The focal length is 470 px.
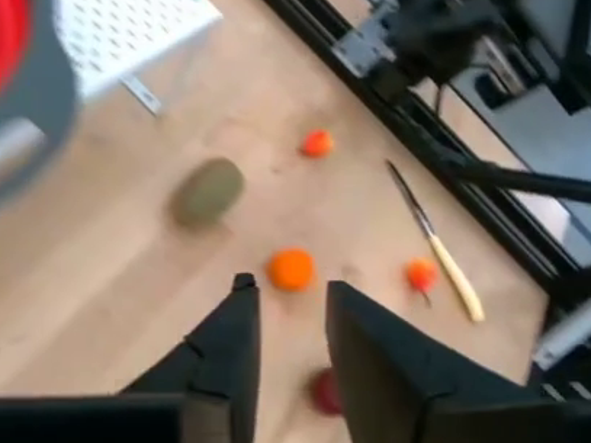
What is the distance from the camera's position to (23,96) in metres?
0.17

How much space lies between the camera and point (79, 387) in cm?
33.0

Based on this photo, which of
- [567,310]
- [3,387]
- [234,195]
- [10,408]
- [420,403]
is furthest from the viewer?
[567,310]

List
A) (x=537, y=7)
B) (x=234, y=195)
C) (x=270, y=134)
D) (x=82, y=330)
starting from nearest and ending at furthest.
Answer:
(x=82, y=330)
(x=234, y=195)
(x=270, y=134)
(x=537, y=7)

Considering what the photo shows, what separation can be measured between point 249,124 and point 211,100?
0.157 feet

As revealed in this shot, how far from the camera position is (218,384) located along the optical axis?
0.06m

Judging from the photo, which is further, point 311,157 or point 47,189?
point 311,157

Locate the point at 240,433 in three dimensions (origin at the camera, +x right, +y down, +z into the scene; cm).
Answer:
(-0.8, 3.1, 6.8)

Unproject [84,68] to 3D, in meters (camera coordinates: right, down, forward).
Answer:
(-0.130, -0.094, 0.275)

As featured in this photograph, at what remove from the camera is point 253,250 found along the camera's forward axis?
455 mm

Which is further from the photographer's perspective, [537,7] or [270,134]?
[537,7]

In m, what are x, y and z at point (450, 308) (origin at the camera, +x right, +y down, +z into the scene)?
(0.178, 0.101, 0.568)

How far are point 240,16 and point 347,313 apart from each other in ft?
1.82

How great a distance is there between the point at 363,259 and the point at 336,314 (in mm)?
436

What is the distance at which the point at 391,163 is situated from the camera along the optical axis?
610mm

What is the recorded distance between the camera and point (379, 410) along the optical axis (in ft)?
0.24

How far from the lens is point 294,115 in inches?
21.77

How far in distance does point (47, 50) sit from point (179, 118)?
11.43 inches

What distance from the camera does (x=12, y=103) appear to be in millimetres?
162

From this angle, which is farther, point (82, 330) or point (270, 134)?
point (270, 134)

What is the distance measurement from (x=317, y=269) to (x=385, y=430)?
0.41 m

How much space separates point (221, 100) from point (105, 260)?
221 millimetres

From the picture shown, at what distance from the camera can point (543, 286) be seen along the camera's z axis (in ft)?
2.22
